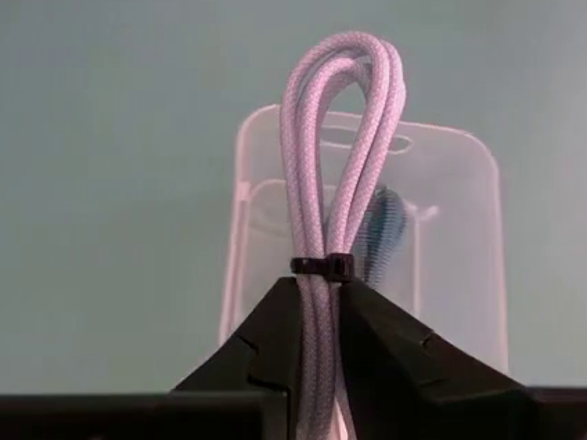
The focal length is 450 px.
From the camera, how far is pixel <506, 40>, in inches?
roughly 13.8 inches
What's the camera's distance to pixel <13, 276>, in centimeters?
roughly 26.0 centimeters
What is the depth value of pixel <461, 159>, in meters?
roughly 0.326 meters
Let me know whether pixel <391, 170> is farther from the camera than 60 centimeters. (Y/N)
N
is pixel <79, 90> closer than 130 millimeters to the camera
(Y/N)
N
